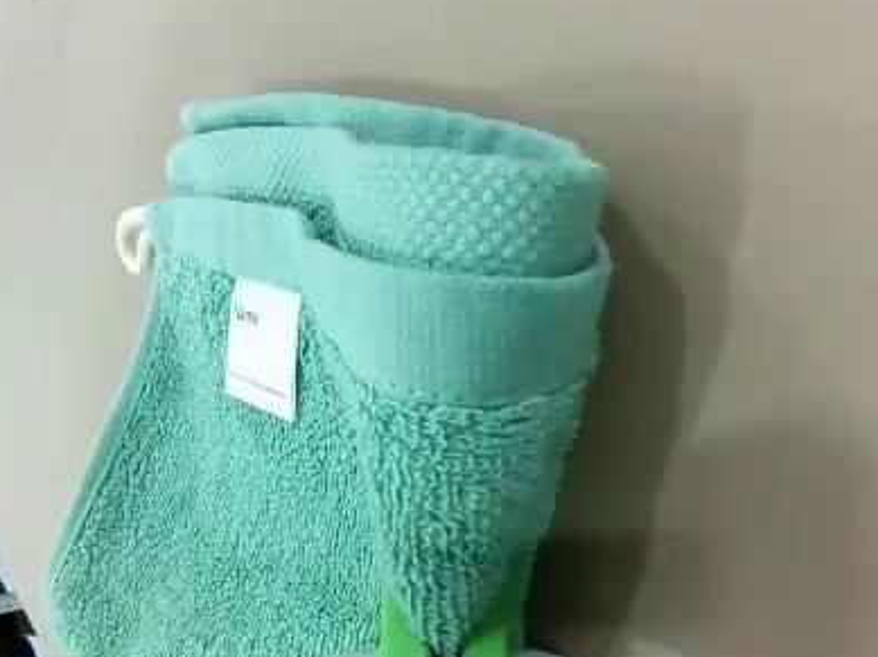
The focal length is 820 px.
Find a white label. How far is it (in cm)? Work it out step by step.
Pixel: (262, 335)
Edges: (259, 408), (266, 286)
Span in the image = √((266 − 259)² + (408 − 286)²) = 122 px
Physical span ≈ 2.8 cm
Depth = focal length × physical span ÷ span in the image = 820 × 2.8 ÷ 122 = 18.8 cm
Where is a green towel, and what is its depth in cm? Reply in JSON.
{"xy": [238, 540], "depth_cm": 19.0}
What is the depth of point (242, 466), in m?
0.191
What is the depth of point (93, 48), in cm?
33.1
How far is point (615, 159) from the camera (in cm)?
14.2
